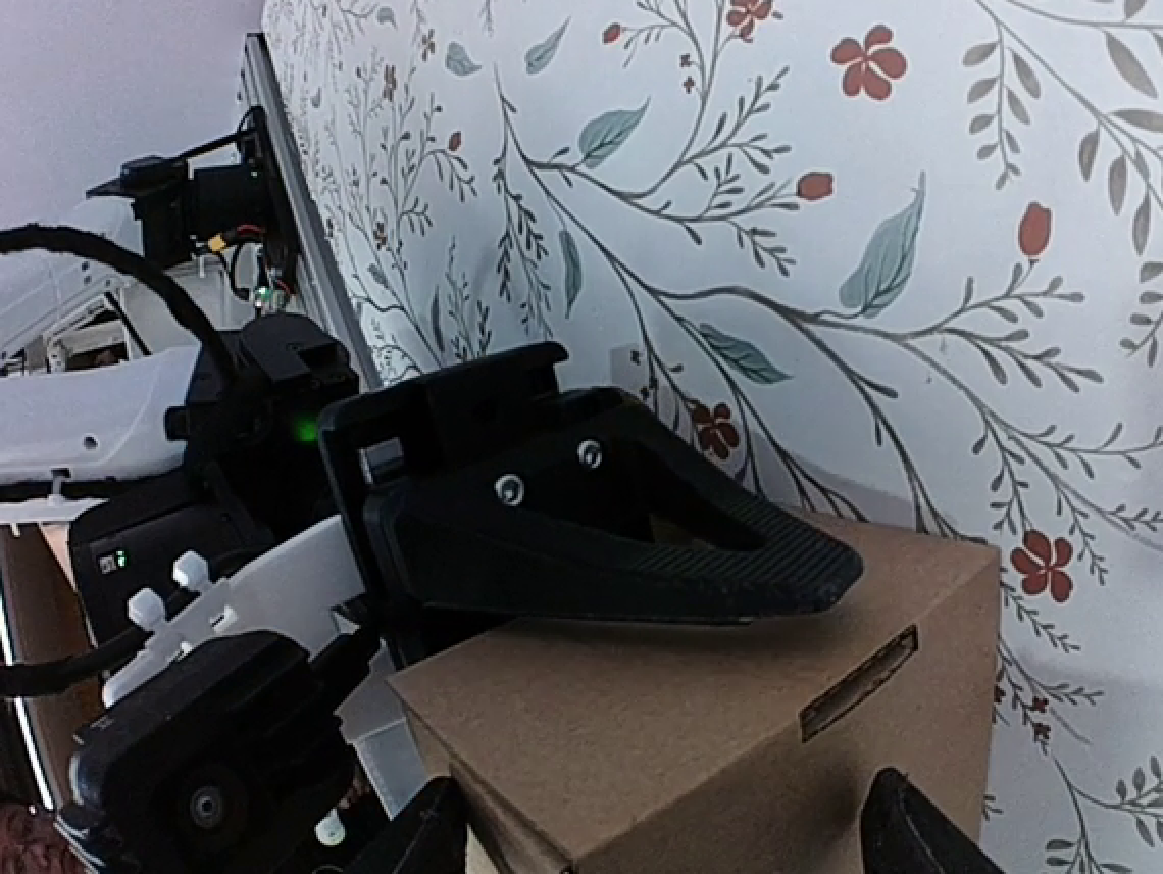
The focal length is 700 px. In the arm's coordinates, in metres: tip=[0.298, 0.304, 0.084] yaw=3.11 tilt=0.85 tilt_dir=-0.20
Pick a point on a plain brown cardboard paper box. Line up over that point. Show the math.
Plain brown cardboard paper box: at (664, 783)
Going straight down, the gripper lands at: (664, 812)
Error right in the image ≈ 0.007 m
Error up in the image ≈ 0.015 m
Image right, in the arm's axes = (cos(yaw), sin(yaw)) = (cos(3.11), sin(3.11)) = (-1.000, 0.032)
Image up, in the arm's axes = (-sin(yaw), cos(yaw)) = (-0.032, -1.000)
Move = error right × image right + error up × image up = 0.007 × (-1.000, 0.032) + 0.015 × (-0.032, -1.000) = (-0.007, -0.015) m
Goal = tip + move = (0.298, 0.304) + (-0.007, -0.015) = (0.291, 0.289) m
Length of the move = √((-0.007)² + (-0.015)²) = 0.017 m
Lined up already (within 0.02 m)? 0.017 < 0.02, so yes
